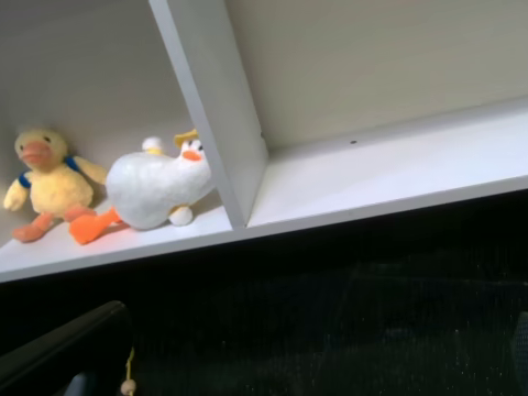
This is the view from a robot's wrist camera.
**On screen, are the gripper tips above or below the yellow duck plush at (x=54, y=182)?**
In the picture, the gripper tips are below the yellow duck plush at (x=54, y=182).

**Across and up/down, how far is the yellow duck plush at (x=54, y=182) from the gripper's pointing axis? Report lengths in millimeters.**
The alignment correction needed for the yellow duck plush at (x=54, y=182) in gripper coordinates is 297 mm left and 105 mm down.

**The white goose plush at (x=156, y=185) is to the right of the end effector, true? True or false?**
False

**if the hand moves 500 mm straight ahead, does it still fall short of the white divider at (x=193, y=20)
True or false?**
False

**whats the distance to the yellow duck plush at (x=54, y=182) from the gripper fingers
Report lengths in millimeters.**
About 436 mm from the yellow duck plush at (x=54, y=182).

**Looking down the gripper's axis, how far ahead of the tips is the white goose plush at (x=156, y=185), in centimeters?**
22.5 cm along the approach axis.

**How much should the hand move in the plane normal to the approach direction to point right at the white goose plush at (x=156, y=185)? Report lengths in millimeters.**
The in-plane displacement from the gripper axis to the white goose plush at (x=156, y=185) amounts to 140 mm left and 71 mm down.

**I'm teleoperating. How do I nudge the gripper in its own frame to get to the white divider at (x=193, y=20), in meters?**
In the end effector's own frame, reaching the white divider at (x=193, y=20) takes a move of 0.091 m left, 0.066 m up and 0.239 m forward.

